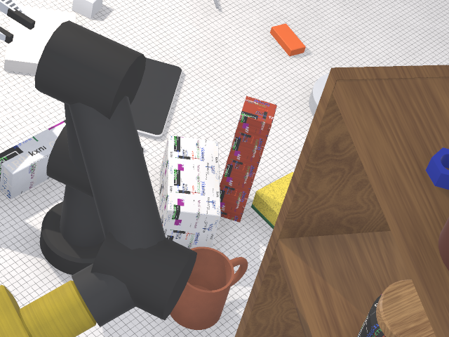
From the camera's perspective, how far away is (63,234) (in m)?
1.463

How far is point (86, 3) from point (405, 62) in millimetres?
521

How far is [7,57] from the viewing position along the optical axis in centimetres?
168.2

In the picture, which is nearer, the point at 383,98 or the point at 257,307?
the point at 383,98

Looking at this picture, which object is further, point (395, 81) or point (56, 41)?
point (56, 41)

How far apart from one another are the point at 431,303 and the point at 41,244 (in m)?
0.682

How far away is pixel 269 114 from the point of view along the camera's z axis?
1.462 meters

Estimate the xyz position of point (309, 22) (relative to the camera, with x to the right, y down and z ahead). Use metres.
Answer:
(0.139, -0.239, 1.913)

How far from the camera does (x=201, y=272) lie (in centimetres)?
147.6

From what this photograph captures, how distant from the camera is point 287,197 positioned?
1.213 meters

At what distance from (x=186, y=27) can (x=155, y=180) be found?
0.337m

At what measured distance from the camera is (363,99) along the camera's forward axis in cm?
106.9

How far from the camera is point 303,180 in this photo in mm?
1182

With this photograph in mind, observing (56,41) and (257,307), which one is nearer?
(56,41)

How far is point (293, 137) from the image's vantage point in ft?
5.649

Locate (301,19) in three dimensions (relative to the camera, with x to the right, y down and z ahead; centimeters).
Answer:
(12.6, -24.4, 191.3)

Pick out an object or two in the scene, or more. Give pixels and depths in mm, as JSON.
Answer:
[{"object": "box", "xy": [190, 191], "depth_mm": 1509}, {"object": "mug", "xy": [207, 277], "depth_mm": 1481}]

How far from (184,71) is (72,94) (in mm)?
595
